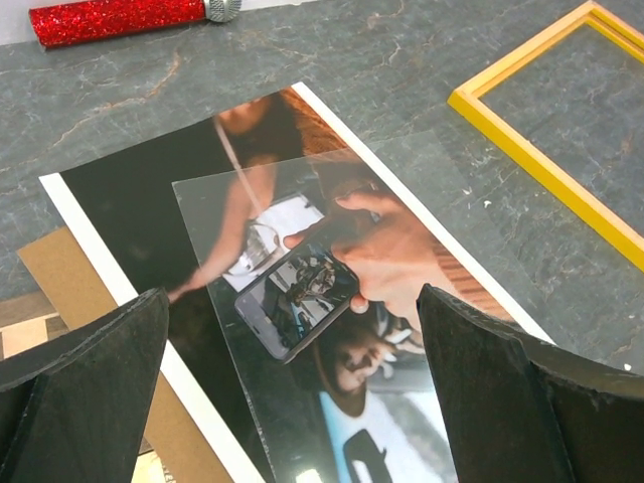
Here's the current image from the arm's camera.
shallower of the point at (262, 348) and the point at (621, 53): the point at (262, 348)
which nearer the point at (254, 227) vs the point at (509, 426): the point at (509, 426)
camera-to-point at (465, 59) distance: 58.4 cm
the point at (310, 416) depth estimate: 33.1 cm
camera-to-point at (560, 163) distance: 52.9 cm
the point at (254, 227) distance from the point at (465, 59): 38.7 cm
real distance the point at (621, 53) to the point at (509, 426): 75.1 cm
